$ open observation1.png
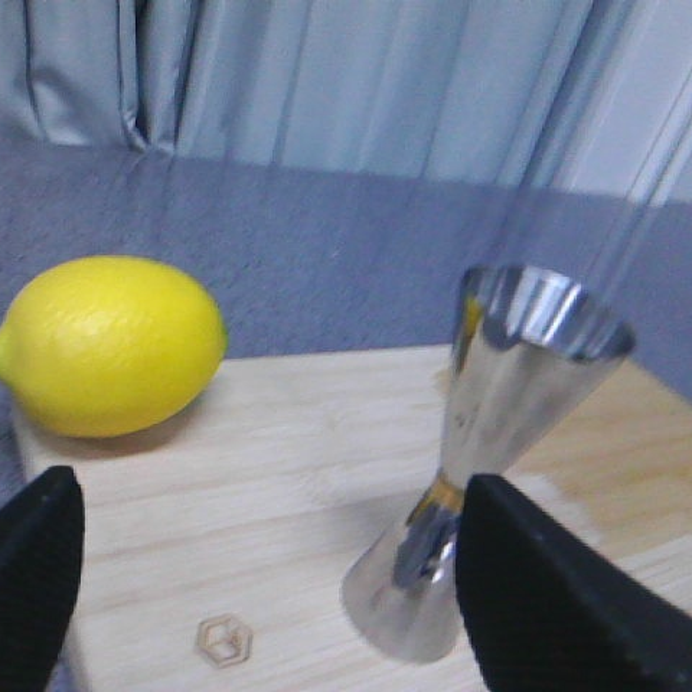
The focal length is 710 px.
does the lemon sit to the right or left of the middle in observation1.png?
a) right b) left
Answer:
b) left
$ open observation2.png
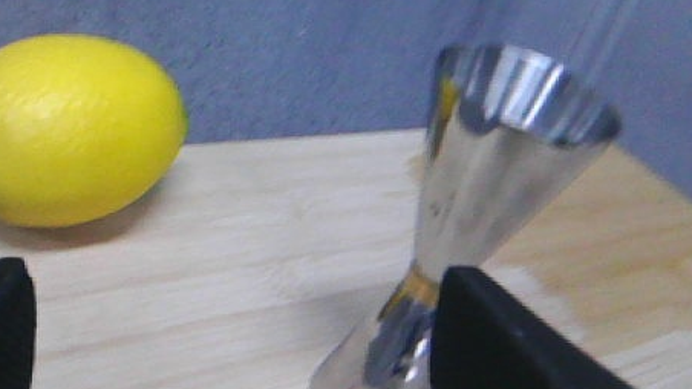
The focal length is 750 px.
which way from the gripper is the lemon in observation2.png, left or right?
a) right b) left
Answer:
b) left
